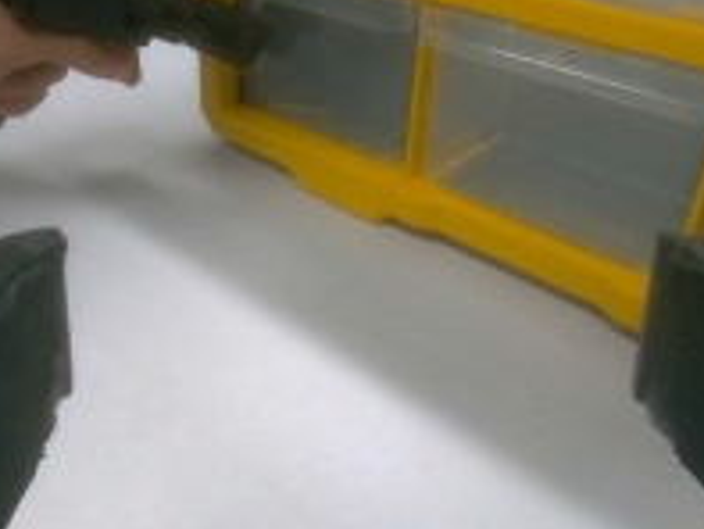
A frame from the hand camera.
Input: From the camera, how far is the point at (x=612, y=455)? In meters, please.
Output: 0.262
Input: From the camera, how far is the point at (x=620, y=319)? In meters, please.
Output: 0.306
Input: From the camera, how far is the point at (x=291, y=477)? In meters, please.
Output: 0.245
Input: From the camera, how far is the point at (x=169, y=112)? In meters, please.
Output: 0.463
